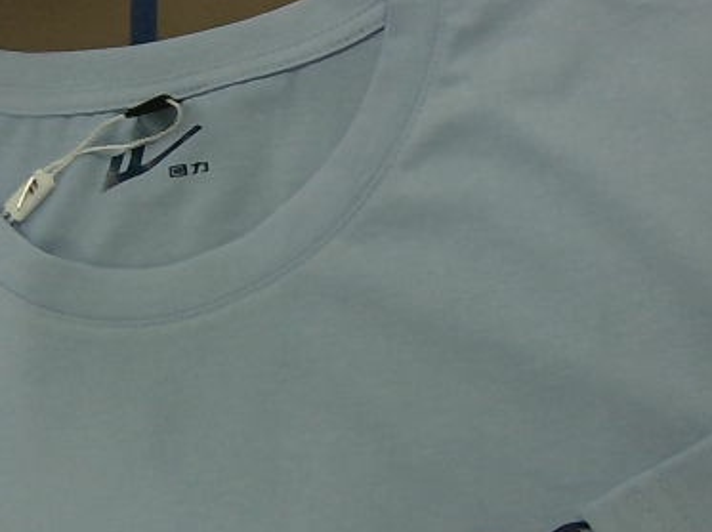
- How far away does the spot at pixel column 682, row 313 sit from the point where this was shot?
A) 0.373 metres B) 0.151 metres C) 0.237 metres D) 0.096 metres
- C)
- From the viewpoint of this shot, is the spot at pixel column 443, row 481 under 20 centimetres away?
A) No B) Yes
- A)
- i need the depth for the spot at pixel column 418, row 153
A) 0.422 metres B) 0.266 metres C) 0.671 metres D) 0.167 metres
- B)
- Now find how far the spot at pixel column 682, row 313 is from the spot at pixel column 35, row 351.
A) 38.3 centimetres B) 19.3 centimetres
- B)
